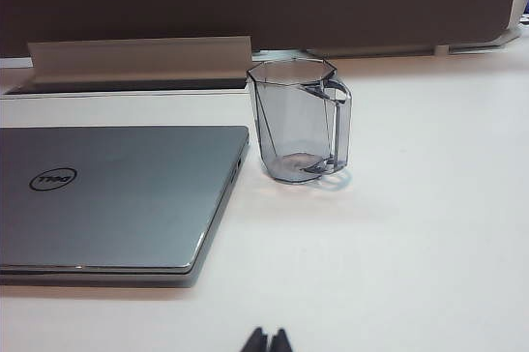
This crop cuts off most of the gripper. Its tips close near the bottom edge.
L/R of the laptop w.r.t. gripper	left
the laptop axial distance ahead of gripper	23.3 centimetres
